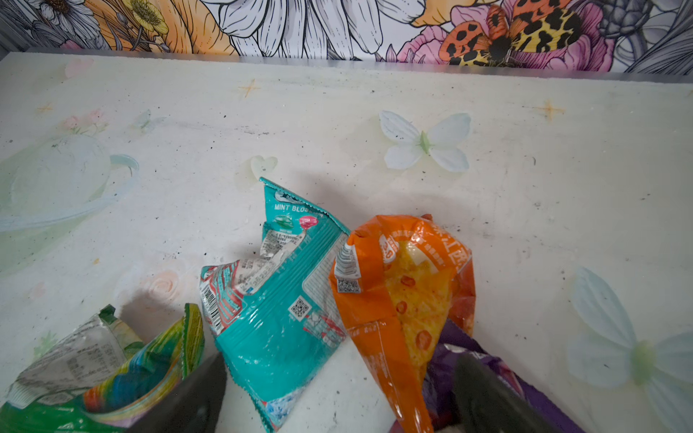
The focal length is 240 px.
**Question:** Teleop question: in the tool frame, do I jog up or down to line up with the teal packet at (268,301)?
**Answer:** down

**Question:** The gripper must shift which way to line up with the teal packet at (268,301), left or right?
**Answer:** left

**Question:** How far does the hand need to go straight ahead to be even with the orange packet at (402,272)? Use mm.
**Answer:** 71

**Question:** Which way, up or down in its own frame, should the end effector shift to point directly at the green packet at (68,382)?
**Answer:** down

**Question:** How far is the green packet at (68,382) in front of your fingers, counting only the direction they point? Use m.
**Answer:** 0.037

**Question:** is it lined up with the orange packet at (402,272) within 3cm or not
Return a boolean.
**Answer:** False

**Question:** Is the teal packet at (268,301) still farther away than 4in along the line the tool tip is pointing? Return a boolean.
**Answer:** False

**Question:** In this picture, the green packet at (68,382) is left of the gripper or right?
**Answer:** left

